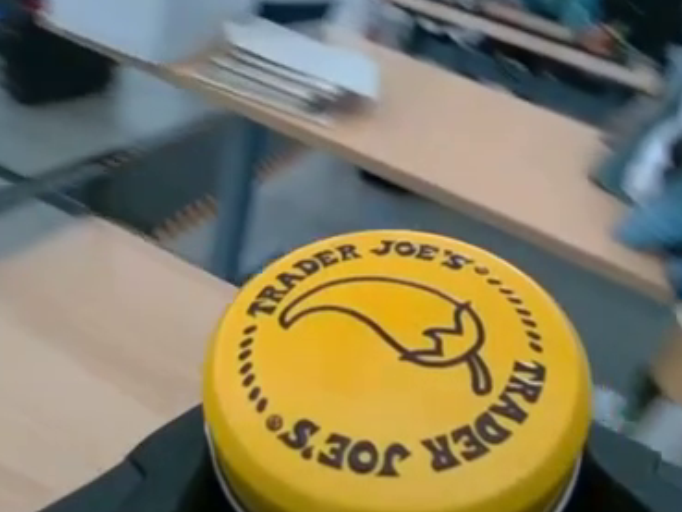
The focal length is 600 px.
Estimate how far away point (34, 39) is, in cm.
249.0
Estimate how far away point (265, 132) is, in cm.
150.8
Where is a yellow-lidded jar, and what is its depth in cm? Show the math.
Position in the image: (398, 407)
Endpoints: (207, 436), (586, 436)
Span in the image = 586 − 207 = 379 px
Real span ≈ 4.5 cm
Depth = focal length × real span ÷ span in the image = 600 × 4.5 ÷ 379 = 7.1 cm
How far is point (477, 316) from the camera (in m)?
0.080
